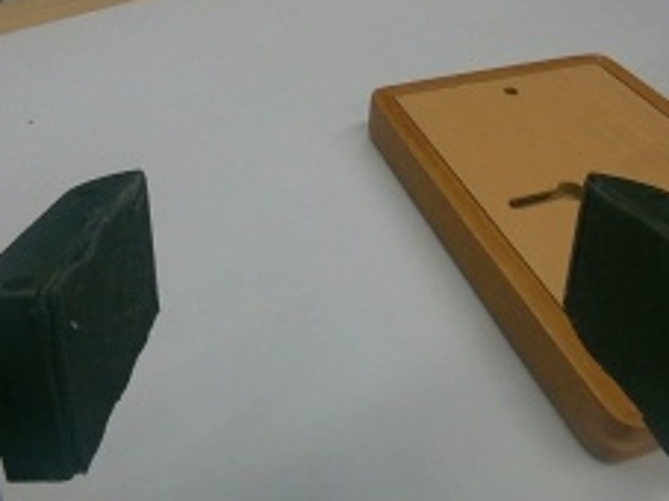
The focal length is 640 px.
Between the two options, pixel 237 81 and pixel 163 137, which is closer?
pixel 163 137

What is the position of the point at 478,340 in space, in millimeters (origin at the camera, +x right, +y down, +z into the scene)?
(46, 29, 205)

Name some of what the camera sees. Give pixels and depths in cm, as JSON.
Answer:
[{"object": "board", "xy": [585, 142], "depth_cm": 25.3}]

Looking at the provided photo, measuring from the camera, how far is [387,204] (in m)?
0.252

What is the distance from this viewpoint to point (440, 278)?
0.737 feet

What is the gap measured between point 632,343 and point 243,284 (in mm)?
145

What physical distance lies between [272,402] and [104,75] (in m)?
0.212

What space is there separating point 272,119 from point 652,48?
228mm

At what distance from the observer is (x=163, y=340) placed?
0.199 m

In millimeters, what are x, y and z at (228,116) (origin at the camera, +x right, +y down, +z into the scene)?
(-49, -62, 295)

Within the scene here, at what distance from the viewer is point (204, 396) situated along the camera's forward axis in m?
0.185

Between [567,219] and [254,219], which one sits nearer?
[567,219]

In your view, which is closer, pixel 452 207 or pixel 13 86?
pixel 452 207

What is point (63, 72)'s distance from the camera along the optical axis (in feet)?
1.043

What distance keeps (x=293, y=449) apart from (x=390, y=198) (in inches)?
4.54

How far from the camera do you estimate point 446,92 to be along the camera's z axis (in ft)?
0.902

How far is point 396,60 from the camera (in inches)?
13.44

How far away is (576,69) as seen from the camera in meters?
0.295
